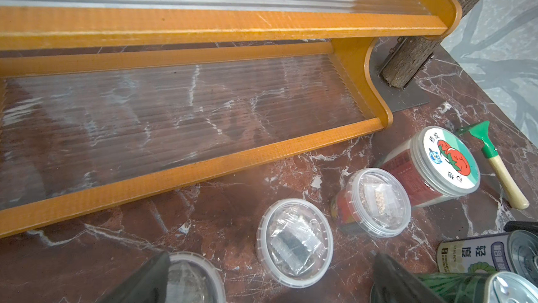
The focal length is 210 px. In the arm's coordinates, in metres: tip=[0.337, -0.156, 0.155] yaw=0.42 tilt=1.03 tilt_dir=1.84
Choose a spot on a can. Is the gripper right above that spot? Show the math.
Can: at (515, 251)
Going straight down, the gripper lands at: (234, 274)
Offset right in the picture ~ 0.266 m
Offset up in the picture ~ 0.018 m
Picture right, in the arm's axes = (cos(yaw), sin(yaw)) = (cos(0.42), sin(0.42)) = (0.913, 0.408)
Picture up, in the arm's axes = (-sin(yaw), cos(yaw)) = (-0.408, 0.913)
Move = offset right * picture right + offset up * picture up = 0.266 * (0.913, 0.408) + 0.018 * (-0.408, 0.913) = (0.236, 0.125) m
Target = tip + move = (0.337, -0.156) + (0.236, 0.125) = (0.573, -0.031) m
Length of the move = sqrt(0.236**2 + 0.125**2) = 0.267 m
Lined up (within 0.02 m)? 0.267 >= 0.02, so no
